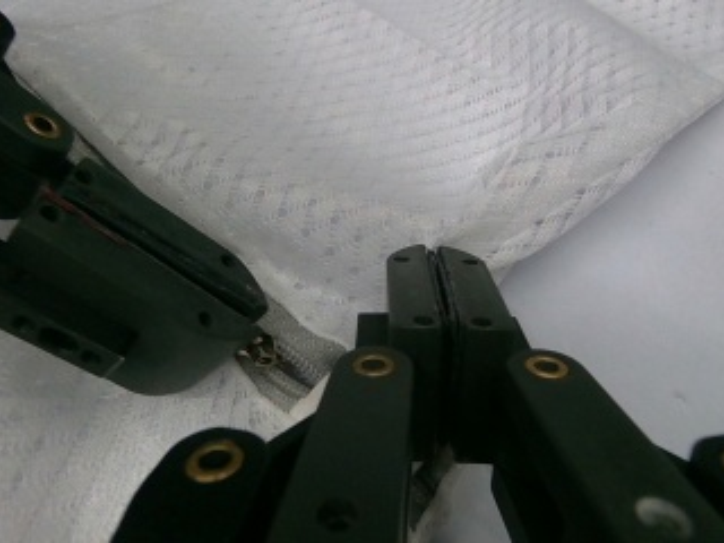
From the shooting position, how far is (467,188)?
12.4 centimetres

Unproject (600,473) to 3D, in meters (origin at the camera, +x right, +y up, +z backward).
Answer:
(0.024, -0.020, -0.048)

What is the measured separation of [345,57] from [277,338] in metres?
0.11

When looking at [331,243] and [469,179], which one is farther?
[469,179]

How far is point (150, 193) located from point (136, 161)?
13mm

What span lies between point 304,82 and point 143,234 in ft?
0.29

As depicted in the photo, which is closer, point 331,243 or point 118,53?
point 331,243

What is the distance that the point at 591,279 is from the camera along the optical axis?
0.391ft

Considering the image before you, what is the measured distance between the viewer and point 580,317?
4.49 inches

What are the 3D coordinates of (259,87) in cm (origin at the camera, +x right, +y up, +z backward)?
(-3.2, 5.8, -15.6)

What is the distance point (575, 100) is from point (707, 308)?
0.07 metres

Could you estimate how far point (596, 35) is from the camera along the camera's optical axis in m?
0.15

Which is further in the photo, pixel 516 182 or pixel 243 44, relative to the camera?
pixel 243 44

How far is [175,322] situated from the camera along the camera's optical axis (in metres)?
0.09

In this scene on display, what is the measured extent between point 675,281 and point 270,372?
0.10 m

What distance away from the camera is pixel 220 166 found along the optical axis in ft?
0.44

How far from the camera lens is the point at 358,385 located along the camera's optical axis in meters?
0.06

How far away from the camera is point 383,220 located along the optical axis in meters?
0.11

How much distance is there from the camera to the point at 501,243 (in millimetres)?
100

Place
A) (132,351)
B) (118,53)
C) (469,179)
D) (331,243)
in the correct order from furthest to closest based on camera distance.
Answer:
(118,53), (469,179), (331,243), (132,351)

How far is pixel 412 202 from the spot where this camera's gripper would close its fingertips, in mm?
26

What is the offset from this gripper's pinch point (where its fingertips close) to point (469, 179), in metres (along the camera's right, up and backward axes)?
(0.014, 0.031, -0.020)

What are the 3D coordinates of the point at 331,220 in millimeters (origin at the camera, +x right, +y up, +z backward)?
(-7, 12, -115)

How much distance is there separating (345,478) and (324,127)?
11.7cm

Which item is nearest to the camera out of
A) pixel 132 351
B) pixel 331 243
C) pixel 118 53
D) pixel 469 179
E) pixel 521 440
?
pixel 521 440

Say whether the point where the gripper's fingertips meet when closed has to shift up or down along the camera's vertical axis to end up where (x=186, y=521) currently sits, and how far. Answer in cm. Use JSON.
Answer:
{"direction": "down", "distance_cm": 1.7}

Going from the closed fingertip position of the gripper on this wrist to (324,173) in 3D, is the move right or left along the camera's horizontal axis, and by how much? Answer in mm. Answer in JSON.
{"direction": "left", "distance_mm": 25}
